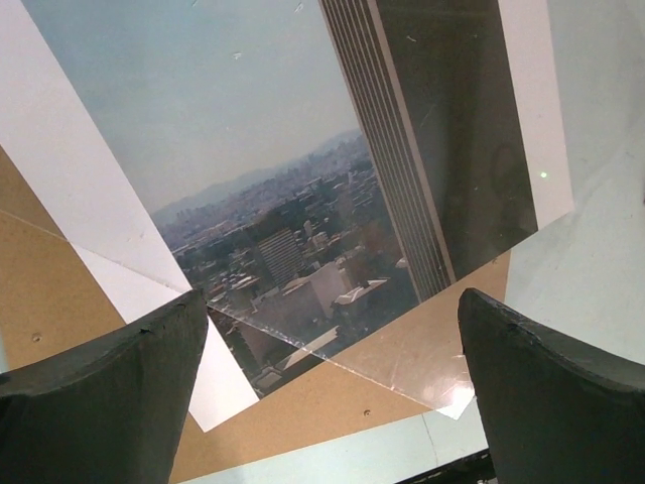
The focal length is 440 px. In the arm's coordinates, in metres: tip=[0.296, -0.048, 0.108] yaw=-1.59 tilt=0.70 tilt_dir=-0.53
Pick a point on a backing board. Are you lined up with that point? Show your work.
Backing board: pixel (16, 292)
Spot straight below the gripper: (265, 233)
Gap right in the image ≈ -0.117 m
Gap up in the image ≈ -0.015 m
Image right, in the arm's axes = (cos(yaw), sin(yaw)) = (cos(-1.59), sin(-1.59)) = (-0.019, -1.000)
Image up, in the arm's axes = (-sin(yaw), cos(yaw)) = (1.000, -0.019)
Move = gap right · image right + gap up · image up = -0.117 · (-0.019, -1.000) + (-0.015) · (1.000, -0.019) = (-0.013, 0.117) m
New position = tip + move = (0.296, -0.048) + (-0.013, 0.117) = (0.283, 0.069) m
Length of the move = √((-0.013)² + 0.117²) = 0.118 m
Lined up (within 0.02 m)? 0.118 ≥ 0.02, so no
